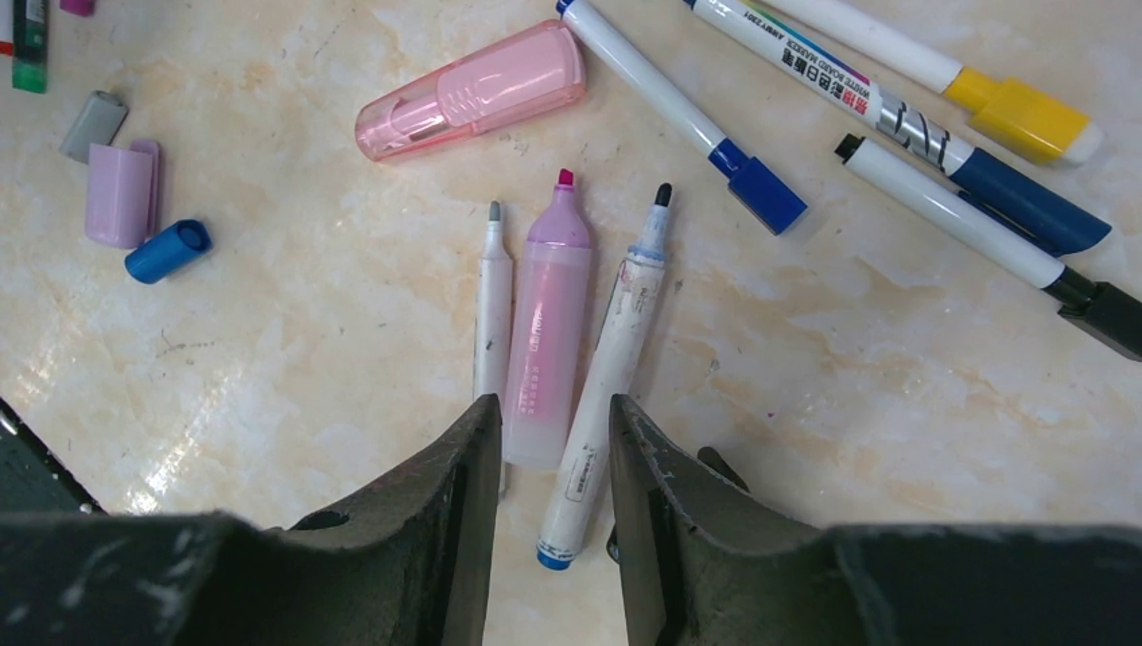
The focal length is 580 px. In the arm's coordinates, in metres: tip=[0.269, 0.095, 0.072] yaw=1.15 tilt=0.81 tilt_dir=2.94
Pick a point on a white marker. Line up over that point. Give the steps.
White marker: pixel (644, 263)
Spot straight below the gripper: (591, 375)
Gap right in the picture ≈ 0.017 m
Gap up in the picture ≈ 0.038 m
Picture right, in the arm's axes = (cos(yaw), sin(yaw)) = (cos(1.15), sin(1.15)) = (0.408, 0.913)
Picture up, in the arm's axes = (-sin(yaw), cos(yaw)) = (-0.913, 0.408)
Move = gap right · picture right + gap up · picture up = 0.017 · (0.408, 0.913) + 0.038 · (-0.913, 0.408) = (-0.028, 0.031) m
New position = tip + move = (0.269, 0.095) + (-0.028, 0.031) = (0.241, 0.126) m
Length of the move = √((-0.028)² + 0.031²) = 0.042 m
Lined up before the move (within 0.02 m)? 0.042 ≥ 0.02, so no
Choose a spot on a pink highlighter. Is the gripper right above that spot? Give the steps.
Pink highlighter: pixel (521, 77)
Spot straight below the gripper: (591, 375)
Gap right in the picture ≈ -0.024 m
Gap up in the picture ≈ 0.098 m
Picture right, in the arm's axes = (cos(yaw), sin(yaw)) = (cos(1.15), sin(1.15)) = (0.408, 0.913)
Picture up, in the arm's axes = (-sin(yaw), cos(yaw)) = (-0.913, 0.408)
Move = gap right · picture right + gap up · picture up = -0.024 · (0.408, 0.913) + 0.098 · (-0.913, 0.408) = (-0.099, 0.018) m
New position = tip + move = (0.269, 0.095) + (-0.099, 0.018) = (0.170, 0.113) m
Length of the move = √((-0.099)² + 0.018²) = 0.101 m
Lined up (within 0.02 m)? 0.101 ≥ 0.02, so no
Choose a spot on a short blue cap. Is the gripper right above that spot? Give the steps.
Short blue cap: pixel (179, 245)
Spot straight below the gripper: (591, 375)
Gap right in the picture ≈ -0.166 m
Gap up in the picture ≈ 0.044 m
Picture right, in the arm's axes = (cos(yaw), sin(yaw)) = (cos(1.15), sin(1.15)) = (0.408, 0.913)
Picture up, in the arm's axes = (-sin(yaw), cos(yaw)) = (-0.913, 0.408)
Move = gap right · picture right + gap up · picture up = -0.166 · (0.408, 0.913) + 0.044 · (-0.913, 0.408) = (-0.108, -0.134) m
New position = tip + move = (0.269, 0.095) + (-0.108, -0.134) = (0.161, -0.039) m
Length of the move = √((-0.108)² + (-0.134)²) = 0.172 m
Lined up (within 0.02 m)? 0.172 ≥ 0.02, so no
